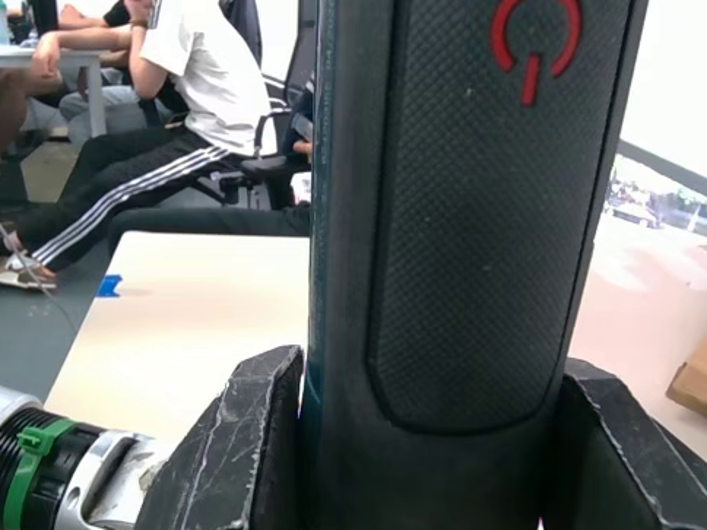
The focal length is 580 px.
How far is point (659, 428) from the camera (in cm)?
6.8
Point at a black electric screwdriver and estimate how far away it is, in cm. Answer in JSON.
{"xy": [476, 70], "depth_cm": 5.6}
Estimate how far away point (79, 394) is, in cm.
39.7
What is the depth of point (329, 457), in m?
0.074
